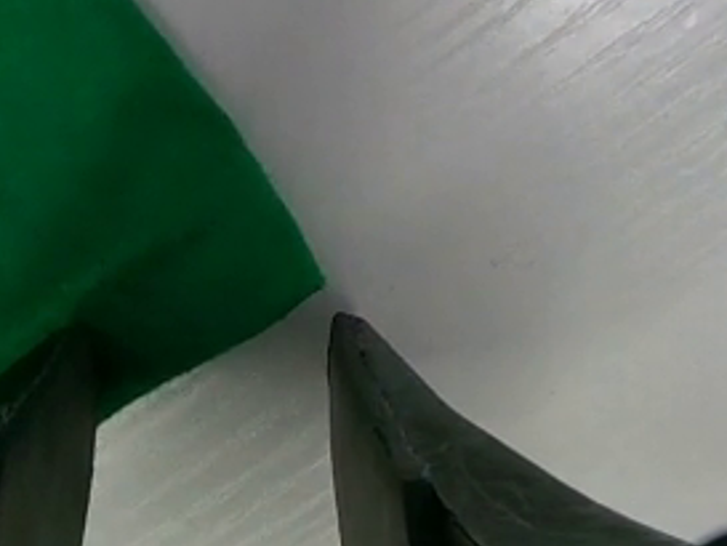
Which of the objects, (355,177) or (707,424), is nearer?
(355,177)

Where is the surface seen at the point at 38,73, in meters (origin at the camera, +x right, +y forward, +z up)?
(-0.041, 0.129, 0.025)

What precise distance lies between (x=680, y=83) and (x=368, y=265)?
0.153 feet

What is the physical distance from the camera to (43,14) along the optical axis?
0.126 meters

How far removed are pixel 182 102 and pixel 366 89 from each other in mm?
24

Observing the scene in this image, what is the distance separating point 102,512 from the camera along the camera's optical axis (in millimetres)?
162

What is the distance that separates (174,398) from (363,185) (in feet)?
0.140

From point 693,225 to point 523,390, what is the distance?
0.033 m

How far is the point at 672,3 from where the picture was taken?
13.3cm

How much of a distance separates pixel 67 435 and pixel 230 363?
3.4 centimetres

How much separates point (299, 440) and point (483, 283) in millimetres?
36

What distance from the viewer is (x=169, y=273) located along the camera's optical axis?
144mm

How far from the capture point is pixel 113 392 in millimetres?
152

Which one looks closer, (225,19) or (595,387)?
(225,19)

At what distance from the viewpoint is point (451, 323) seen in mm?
151

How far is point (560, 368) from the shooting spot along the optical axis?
15.6cm

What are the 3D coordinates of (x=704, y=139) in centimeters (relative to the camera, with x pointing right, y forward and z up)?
(4.4, 14.2, 1.8)

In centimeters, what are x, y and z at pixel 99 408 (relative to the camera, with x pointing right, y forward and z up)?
(-3.8, 14.8, -1.9)

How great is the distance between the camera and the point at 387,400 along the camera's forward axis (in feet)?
0.377

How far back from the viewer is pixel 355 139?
0.138 meters
